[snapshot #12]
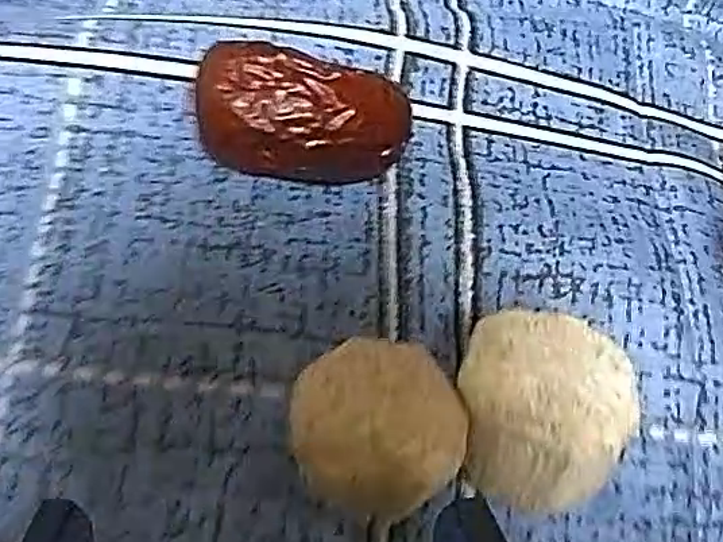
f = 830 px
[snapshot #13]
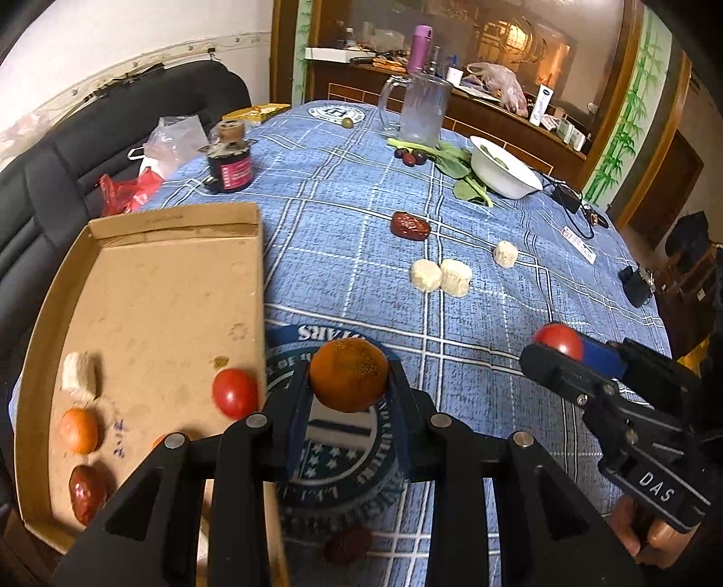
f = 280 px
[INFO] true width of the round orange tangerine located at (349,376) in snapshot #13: 3.1cm
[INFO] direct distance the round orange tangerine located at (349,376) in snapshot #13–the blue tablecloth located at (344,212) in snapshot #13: 23.1cm
